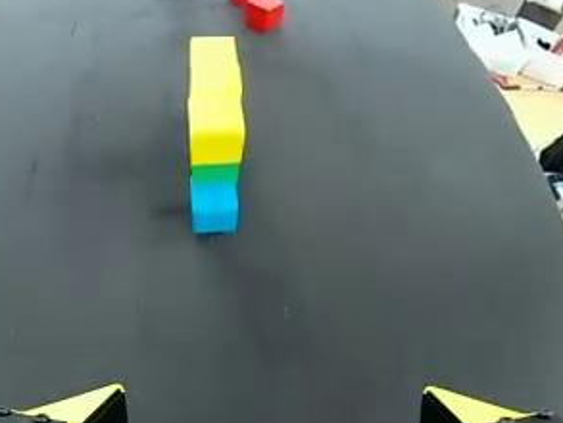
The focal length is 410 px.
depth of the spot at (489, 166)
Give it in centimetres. Looks like 36.7 centimetres.
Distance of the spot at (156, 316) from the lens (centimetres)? About 24.9 centimetres from the camera.
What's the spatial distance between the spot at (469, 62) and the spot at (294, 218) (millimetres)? roughly 347 millimetres
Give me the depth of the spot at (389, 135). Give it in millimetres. Looks like 362 millimetres.
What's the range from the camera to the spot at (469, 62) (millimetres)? Roughly 461 millimetres from the viewpoint.
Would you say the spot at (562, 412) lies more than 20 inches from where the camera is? Nope
